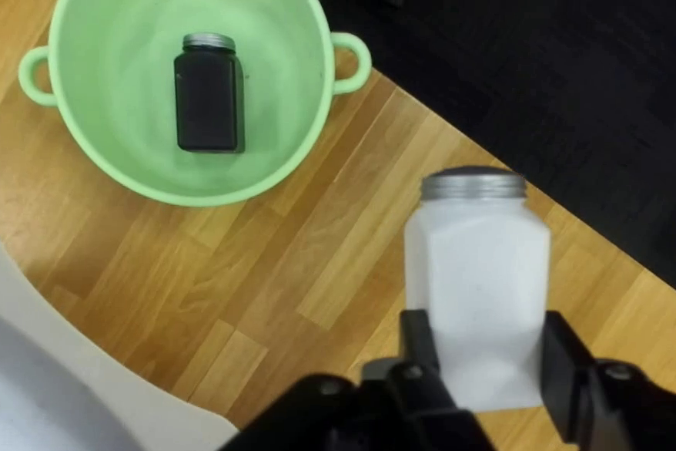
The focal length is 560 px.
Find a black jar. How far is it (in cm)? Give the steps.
Pixel: (206, 101)
Endpoints: (209, 33), (209, 153)
Span in pixels = 153 - 33 = 120 px
Actual span: about 6.9 cm
Depth = focal length * actual span / span in pixels = 560 * 6.9 / 120 = 32.2 cm
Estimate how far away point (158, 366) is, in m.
0.397
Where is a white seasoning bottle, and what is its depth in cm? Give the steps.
Pixel: (477, 262)
Endpoints: (405, 289), (547, 289)
Span in pixels = 547 - 405 = 142 px
Actual span: about 4.1 cm
Depth = focal length * actual span / span in pixels = 560 * 4.1 / 142 = 16.2 cm
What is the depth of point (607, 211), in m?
1.216
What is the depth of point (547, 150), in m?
1.185
